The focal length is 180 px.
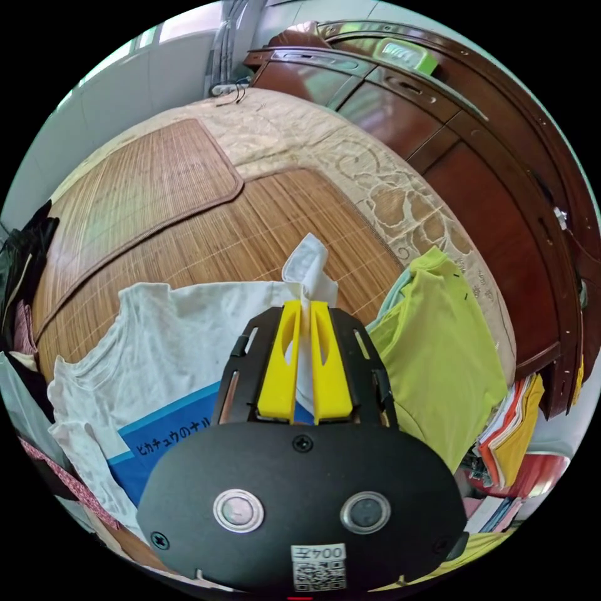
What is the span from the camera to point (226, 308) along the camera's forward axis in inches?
9.59

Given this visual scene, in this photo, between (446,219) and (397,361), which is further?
(446,219)

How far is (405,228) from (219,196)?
1.415ft

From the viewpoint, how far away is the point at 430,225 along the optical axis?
1.121 ft

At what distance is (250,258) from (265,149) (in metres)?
0.369

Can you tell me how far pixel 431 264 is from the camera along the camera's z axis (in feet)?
0.965

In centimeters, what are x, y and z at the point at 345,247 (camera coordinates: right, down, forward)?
(8.4, -11.8, 33.9)

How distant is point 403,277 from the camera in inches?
13.24

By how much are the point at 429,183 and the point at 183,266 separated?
0.629 meters

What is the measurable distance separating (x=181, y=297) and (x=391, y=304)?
1.164ft

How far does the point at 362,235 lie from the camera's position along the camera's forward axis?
0.356 metres

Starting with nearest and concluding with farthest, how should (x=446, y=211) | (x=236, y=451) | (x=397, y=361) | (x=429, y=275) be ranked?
(x=236, y=451) → (x=397, y=361) → (x=429, y=275) → (x=446, y=211)

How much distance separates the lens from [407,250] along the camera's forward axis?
0.363 meters

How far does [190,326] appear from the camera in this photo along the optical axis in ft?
0.745

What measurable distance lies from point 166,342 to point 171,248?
0.550 ft

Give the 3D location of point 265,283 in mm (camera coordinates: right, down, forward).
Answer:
(-60, -35, 266)

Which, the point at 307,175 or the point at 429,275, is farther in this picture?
the point at 307,175

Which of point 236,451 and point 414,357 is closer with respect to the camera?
point 236,451

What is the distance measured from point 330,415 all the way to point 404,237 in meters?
0.431

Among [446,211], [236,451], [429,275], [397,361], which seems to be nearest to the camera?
[236,451]

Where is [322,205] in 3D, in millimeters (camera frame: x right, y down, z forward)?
(40, -227, 358)

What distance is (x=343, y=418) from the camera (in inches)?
2.37

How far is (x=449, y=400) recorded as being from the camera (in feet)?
0.804
